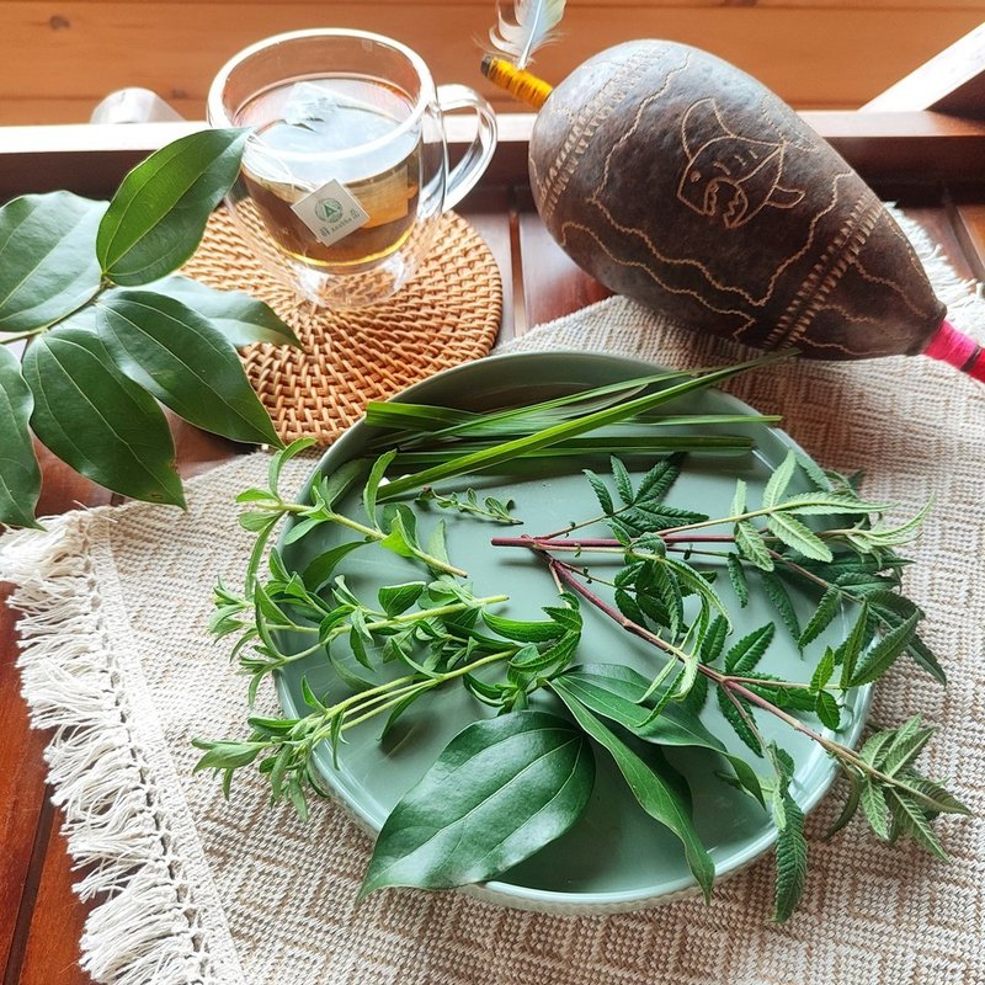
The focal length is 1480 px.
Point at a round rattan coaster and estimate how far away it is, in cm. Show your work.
Position in the image: (360, 334)
Edges: (244, 351), (500, 312)
Size in the image = √((500 - 244)² + (351 - 312)²) = 259 px
Real size ≈ 11.6 cm
Depth = focal length × real size / size in the image = 1480 × 11.6 / 259 = 66.3 cm
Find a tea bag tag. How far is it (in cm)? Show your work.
Position in the image: (330, 212)
Edges: (291, 206), (368, 218)
Size in the image = √((368 - 291)² + (218 - 206)²) = 78 px
Real size ≈ 3.3 cm
Depth = focal length × real size / size in the image = 1480 × 3.3 / 78 = 62.6 cm
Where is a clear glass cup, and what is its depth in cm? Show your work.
Position in the image: (344, 158)
Edges: (302, 32), (388, 296)
Size in the image = √((388 - 302)² + (296 - 32)²) = 278 px
Real size ≈ 12.0 cm
Depth = focal length × real size / size in the image = 1480 × 12.0 / 278 = 63.9 cm
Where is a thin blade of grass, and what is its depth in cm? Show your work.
Position in the image: (565, 430)
Edges: (381, 496), (783, 356)
Size in the image = √((783 - 381)² + (496 - 356)²) = 426 px
Real size ≈ 17.2 cm
Depth = focal length × real size / size in the image = 1480 × 17.2 / 426 = 59.8 cm
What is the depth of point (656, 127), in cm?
58.5
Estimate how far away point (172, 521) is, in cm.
61.9
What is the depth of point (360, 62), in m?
0.649
